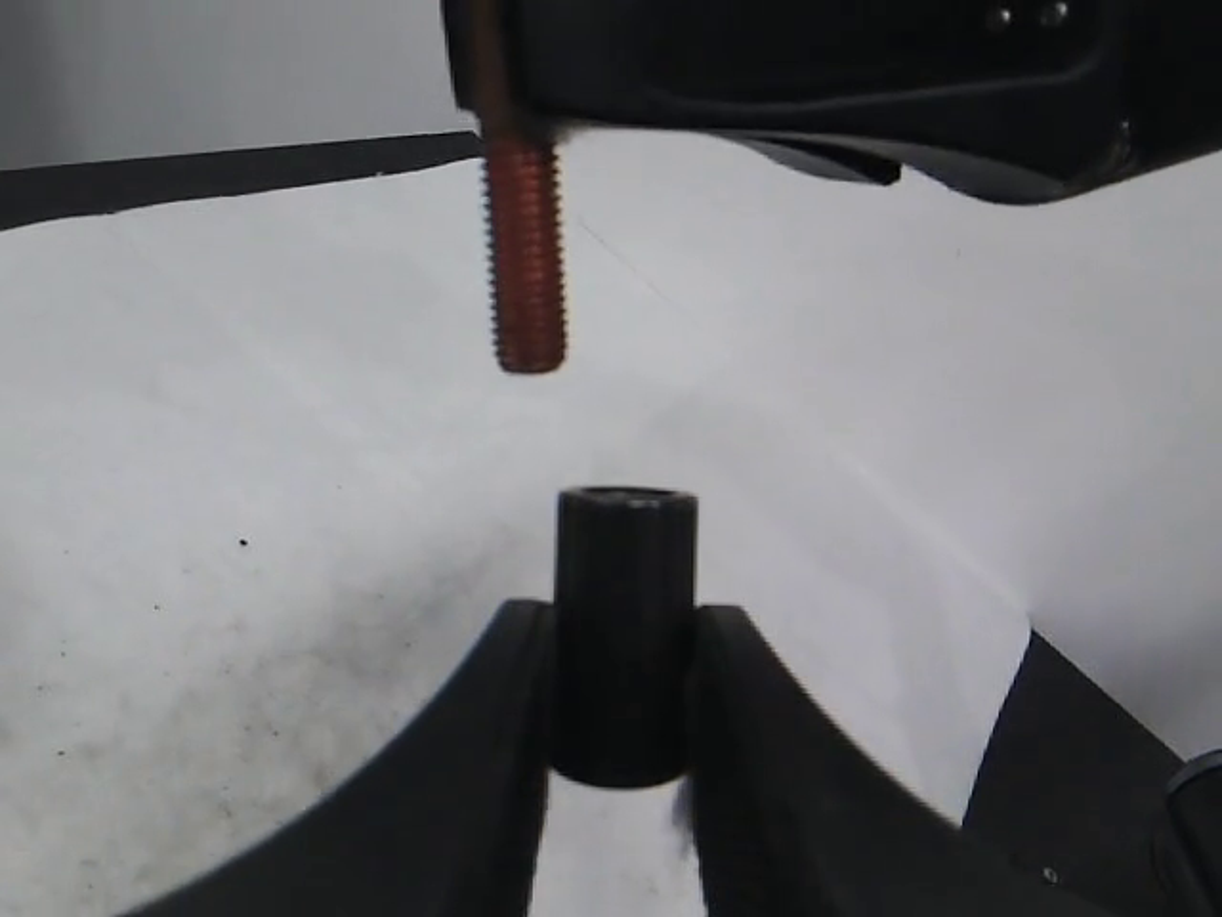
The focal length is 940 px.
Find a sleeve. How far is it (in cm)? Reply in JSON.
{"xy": [625, 633], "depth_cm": 11.0}
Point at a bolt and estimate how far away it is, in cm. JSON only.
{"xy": [529, 258], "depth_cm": 11.3}
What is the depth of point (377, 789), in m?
0.074
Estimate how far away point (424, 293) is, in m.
0.641
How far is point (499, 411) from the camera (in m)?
0.593
